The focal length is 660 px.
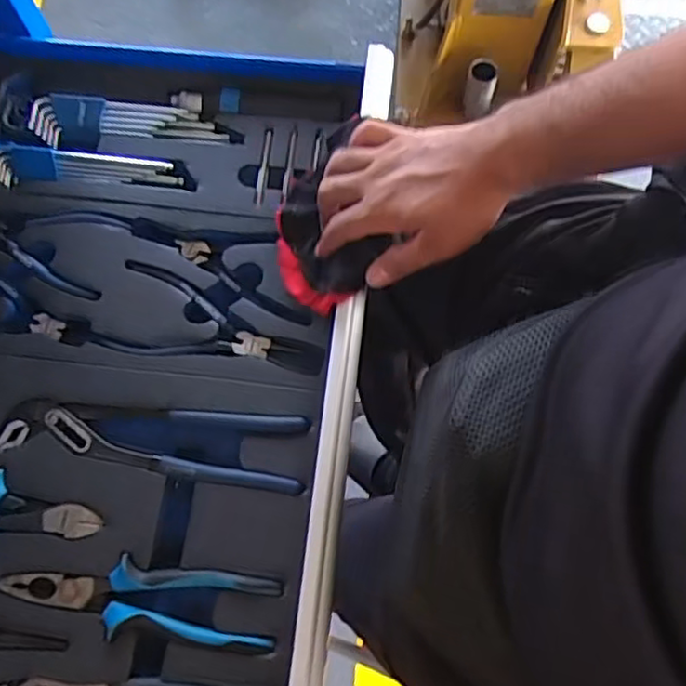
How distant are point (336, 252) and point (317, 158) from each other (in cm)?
12.6

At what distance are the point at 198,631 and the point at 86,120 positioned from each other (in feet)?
1.490

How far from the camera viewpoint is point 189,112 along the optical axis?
610 mm

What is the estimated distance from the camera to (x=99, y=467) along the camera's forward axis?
1.666ft

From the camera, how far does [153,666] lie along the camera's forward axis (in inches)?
18.40

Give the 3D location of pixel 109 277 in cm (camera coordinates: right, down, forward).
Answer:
(-19.8, -5.5, 55.7)

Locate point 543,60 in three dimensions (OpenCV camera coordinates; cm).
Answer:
(42.3, -59.5, 138.8)

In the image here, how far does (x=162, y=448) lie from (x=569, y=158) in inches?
14.14

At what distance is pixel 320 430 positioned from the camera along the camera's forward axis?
1.666ft

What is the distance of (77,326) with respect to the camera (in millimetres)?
545

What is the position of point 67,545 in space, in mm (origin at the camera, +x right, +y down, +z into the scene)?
(-205, 151, 490)

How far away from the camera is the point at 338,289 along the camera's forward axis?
1.638ft

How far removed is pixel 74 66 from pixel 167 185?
169 mm

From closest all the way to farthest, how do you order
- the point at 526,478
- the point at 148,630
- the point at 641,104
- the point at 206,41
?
the point at 526,478
the point at 641,104
the point at 148,630
the point at 206,41

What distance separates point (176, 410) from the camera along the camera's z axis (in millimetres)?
518

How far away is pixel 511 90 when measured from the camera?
1397 millimetres

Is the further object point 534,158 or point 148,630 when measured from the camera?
point 148,630

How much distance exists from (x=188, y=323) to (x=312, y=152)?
0.634 ft

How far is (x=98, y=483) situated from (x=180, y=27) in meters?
1.578

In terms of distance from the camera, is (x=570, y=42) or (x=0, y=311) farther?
(x=570, y=42)

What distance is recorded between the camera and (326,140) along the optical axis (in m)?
0.567

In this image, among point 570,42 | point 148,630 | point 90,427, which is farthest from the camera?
point 570,42

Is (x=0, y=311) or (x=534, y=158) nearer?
(x=534, y=158)
